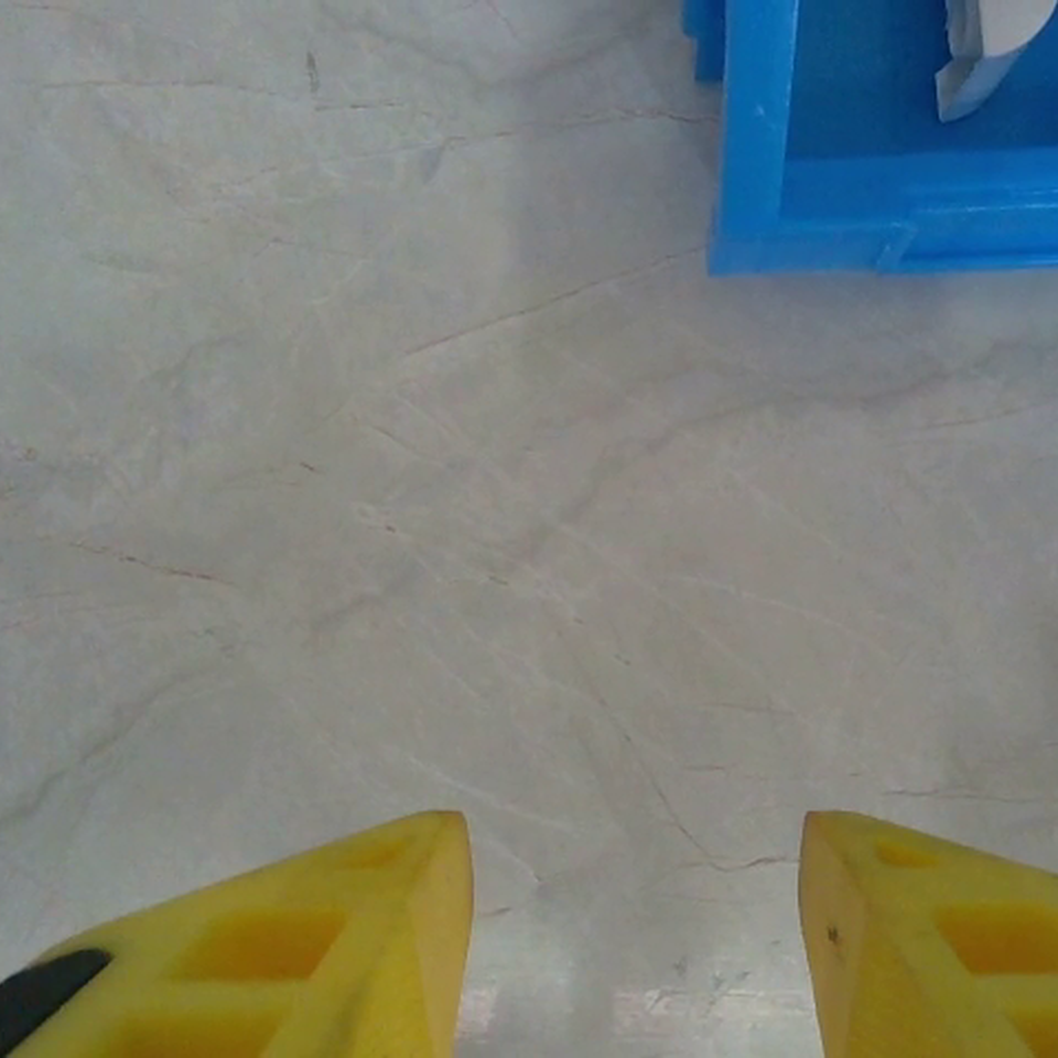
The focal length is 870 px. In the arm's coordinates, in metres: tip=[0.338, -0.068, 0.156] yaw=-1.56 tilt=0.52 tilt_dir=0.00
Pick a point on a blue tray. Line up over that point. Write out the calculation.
Blue tray: at (970, 221)
Spot straight below the gripper: (627, 697)
Gap right in the image: about 0.074 m
Gap up in the image: about 0.107 m
Image right, in the arm's axes = (cos(yaw), sin(yaw)) = (cos(-1.56), sin(-1.56)) = (0.011, -1.000)
Image up, in the arm's axes = (-sin(yaw), cos(yaw)) = (1.000, 0.011)
Move = gap right * image right + gap up * image up = 0.074 * (0.011, -1.000) + 0.107 * (1.000, 0.011) = (0.108, -0.073) m
Target = tip + move = (0.338, -0.068) + (0.108, -0.073) = (0.446, -0.141) m
Distance to move = sqrt(0.108^2 + (-0.073)^2) = 0.130 m
Lined up before moving (within 0.02 m)? 0.130 >= 0.02, so no
